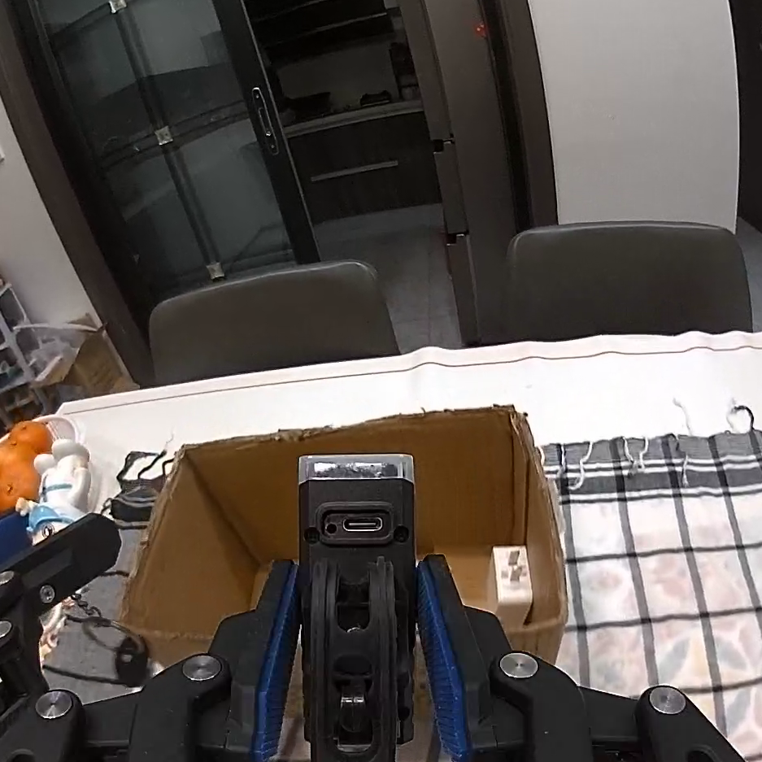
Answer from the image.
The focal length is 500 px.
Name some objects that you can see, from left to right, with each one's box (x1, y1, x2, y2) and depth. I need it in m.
1. orange fruit: [8, 420, 52, 454]; 0.575 m
2. white figurine: [15, 439, 91, 543]; 0.152 m
3. brown cardboard box: [62, 332, 137, 397]; 1.653 m
4. brown cardboard box: [120, 407, 567, 665]; 0.382 m
5. dark gray chair: [148, 261, 399, 385]; 0.642 m
6. white small box: [487, 546, 533, 629]; 0.299 m
7. dark gray chair: [505, 222, 753, 341]; 0.591 m

